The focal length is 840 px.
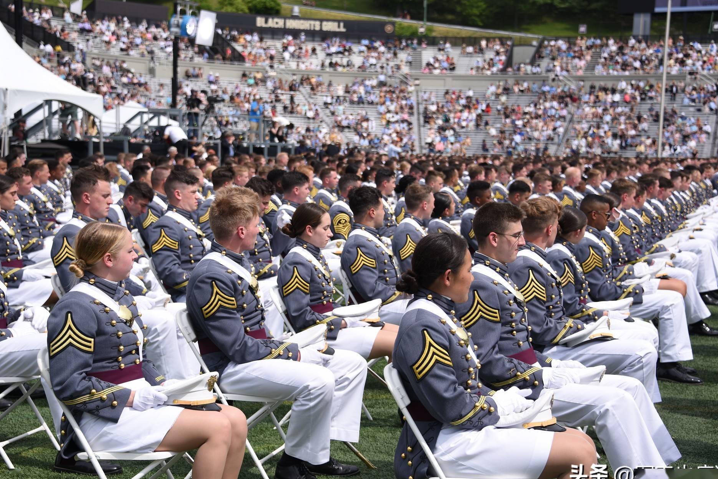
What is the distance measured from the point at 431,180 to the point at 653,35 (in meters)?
41.6

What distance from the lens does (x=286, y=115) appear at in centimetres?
4457

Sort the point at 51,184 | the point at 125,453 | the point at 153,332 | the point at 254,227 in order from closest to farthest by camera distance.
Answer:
the point at 125,453 → the point at 254,227 → the point at 153,332 → the point at 51,184

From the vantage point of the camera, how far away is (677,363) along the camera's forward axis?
7.21 metres

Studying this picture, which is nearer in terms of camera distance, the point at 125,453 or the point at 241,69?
the point at 125,453

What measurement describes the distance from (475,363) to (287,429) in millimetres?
2101

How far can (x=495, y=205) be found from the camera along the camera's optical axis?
4.40 meters

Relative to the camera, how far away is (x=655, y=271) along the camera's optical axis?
7.45 m

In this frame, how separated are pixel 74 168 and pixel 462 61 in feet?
121

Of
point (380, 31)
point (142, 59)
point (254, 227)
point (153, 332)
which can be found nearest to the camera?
point (254, 227)

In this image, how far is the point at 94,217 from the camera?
6458 millimetres

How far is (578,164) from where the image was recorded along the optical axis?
16.8 m

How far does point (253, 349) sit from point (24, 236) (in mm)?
5077

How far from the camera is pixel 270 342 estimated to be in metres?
4.64

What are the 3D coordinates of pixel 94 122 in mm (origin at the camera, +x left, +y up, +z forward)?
(7067, 3128, 22348)

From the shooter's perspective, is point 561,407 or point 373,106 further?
point 373,106

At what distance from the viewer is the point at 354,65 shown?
2034 inches

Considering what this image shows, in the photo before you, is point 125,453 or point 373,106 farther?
point 373,106

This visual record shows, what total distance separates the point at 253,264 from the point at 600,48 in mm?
45254

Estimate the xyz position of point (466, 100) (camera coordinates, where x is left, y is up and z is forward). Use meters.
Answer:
(-6.17, 7.97, 48.03)

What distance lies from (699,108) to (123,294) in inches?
1634

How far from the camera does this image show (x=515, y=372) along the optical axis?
411 centimetres

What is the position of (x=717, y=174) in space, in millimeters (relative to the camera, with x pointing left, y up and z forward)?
(-8473, 1540, 19803)
